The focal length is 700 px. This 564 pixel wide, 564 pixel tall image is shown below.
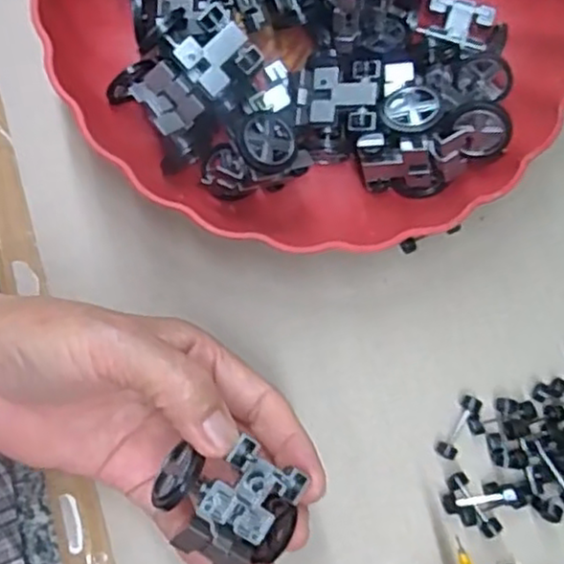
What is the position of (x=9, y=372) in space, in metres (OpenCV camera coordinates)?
(-0.101, 0.033, 0.254)

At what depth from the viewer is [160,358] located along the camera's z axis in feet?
0.79

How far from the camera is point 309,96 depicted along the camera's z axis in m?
0.32

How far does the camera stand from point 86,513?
1.021 ft

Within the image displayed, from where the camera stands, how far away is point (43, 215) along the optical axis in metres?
0.32

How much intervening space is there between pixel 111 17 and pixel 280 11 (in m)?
0.09

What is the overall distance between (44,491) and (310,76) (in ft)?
0.74

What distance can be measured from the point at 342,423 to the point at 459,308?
0.08 metres

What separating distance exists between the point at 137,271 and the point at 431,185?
14.5 centimetres

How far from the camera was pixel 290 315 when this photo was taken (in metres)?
0.33

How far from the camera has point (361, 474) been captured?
1.049 ft

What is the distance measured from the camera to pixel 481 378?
1.093ft

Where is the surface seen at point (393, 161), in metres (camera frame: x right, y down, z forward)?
(0.050, -0.055, 0.315)

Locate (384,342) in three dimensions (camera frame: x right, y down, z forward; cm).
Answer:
(4.7, 2.8, 33.0)

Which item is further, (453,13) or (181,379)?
(453,13)

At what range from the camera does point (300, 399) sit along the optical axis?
0.32 m

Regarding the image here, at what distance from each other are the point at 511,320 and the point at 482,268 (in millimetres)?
28

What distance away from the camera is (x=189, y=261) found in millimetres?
330

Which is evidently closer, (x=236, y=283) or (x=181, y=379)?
(x=181, y=379)

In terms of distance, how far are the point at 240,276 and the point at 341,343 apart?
0.186 ft
